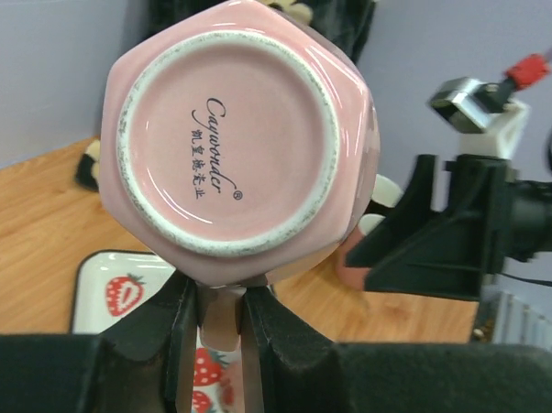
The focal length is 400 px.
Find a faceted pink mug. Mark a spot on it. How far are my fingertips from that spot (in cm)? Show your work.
Where the fingertips would meet: at (220, 273), depth ≈ 14.9 cm
Faceted pink mug: at (240, 137), depth ≈ 8.6 cm
Forward = object depth - fingertip depth = 8.6 - 14.9 = -6.3 cm
Right of the fingertips ≈ 0.5 cm
Down from the fingertips ≈ -3.7 cm
Total distance = √(forward² + right² + down²) = √((-6.3)² + 0.5² + (-3.7)²) = 7.3 cm
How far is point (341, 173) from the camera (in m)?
0.084
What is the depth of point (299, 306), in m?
0.575
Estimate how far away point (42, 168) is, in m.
0.628
